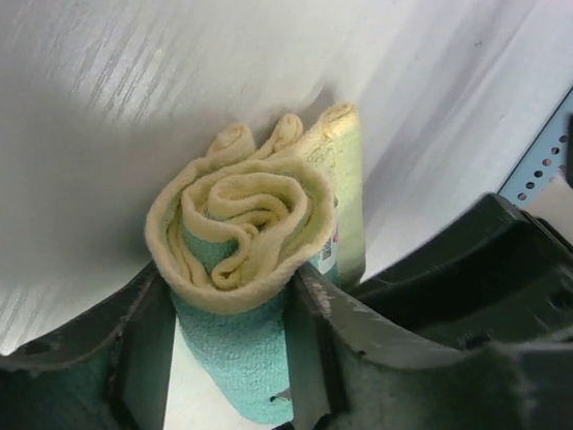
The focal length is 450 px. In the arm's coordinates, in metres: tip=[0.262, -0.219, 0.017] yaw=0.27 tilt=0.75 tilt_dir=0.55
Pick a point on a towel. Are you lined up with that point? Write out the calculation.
Towel: pixel (240, 224)
Going straight down, the gripper lands at: (203, 236)
Gap right in the image ≈ -0.006 m, after correcting for the viewing angle (in raw pixels, the point is right of the landing spot)
Gap up in the image ≈ 0.028 m
Image right, in the arm's axes = (cos(yaw), sin(yaw)) = (cos(0.27), sin(0.27)) = (0.964, 0.267)
Image up, in the arm's axes = (-sin(yaw), cos(yaw)) = (-0.267, 0.964)
Move = gap right × image right + gap up × image up = -0.006 × (0.964, 0.267) + 0.028 × (-0.267, 0.964) = (-0.013, 0.025) m
Goal = tip + move = (0.262, -0.219) + (-0.013, 0.025) = (0.249, -0.194) m
Distance to move = √((-0.013)² + 0.025²) = 0.028 m
Lined up (within 0.02 m)? 0.028 ≥ 0.02, so no
